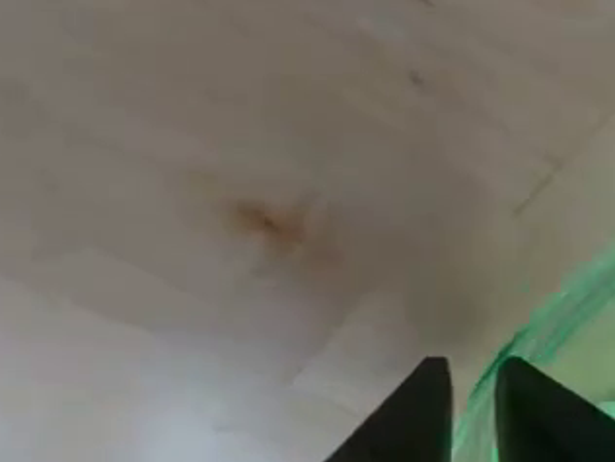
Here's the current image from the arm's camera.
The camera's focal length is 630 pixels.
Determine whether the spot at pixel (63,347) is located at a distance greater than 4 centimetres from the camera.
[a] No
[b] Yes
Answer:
[b]
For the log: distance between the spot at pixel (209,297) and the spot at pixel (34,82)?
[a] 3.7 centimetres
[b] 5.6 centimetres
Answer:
[a]
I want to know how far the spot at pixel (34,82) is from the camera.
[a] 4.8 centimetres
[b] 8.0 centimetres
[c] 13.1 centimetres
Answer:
[b]
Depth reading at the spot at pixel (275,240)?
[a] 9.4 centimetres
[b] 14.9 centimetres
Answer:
[a]
